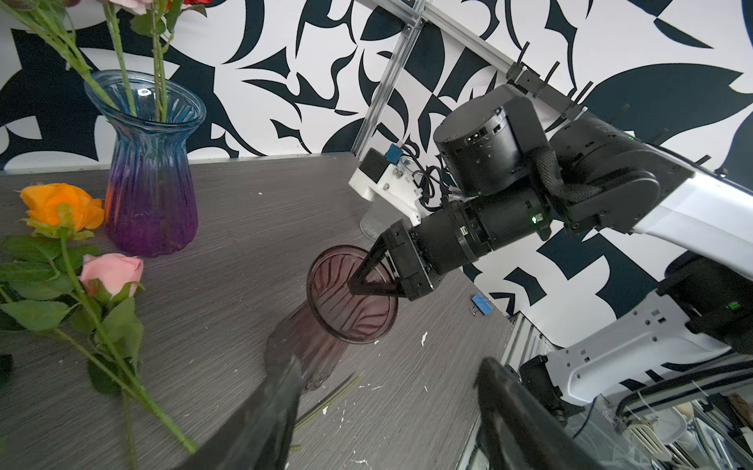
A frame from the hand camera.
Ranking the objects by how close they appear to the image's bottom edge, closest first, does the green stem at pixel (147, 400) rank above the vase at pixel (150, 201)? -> yes
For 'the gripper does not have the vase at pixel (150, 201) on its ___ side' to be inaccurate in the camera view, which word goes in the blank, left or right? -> left
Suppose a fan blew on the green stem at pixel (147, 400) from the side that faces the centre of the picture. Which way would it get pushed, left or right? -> left
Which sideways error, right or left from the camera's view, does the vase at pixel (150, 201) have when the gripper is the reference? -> left
